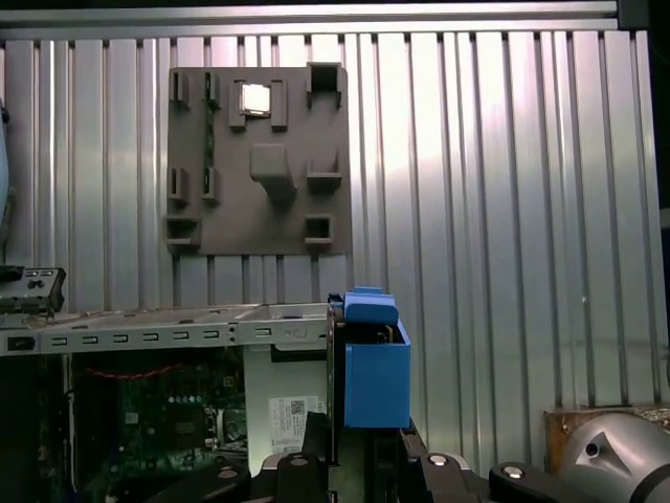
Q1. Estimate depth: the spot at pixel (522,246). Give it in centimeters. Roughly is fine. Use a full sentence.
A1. As far as I can tell, the spot at pixel (522,246) is 48cm from the camera.

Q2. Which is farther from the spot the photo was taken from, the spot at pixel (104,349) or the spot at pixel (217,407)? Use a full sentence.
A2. Looking at the spot at pixel (104,349) and the spot at pixel (217,407), the one further back is the spot at pixel (217,407).

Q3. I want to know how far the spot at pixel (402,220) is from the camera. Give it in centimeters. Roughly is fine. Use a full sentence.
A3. The range from the camera to the spot at pixel (402,220) is 48cm.

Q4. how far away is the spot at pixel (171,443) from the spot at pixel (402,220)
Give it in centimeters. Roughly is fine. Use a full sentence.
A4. The distance of the spot at pixel (402,220) from the spot at pixel (171,443) is about 36cm.

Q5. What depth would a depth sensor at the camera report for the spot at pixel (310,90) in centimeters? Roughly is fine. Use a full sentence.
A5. As far as I can tell, the spot at pixel (310,90) is 46cm from the camera.

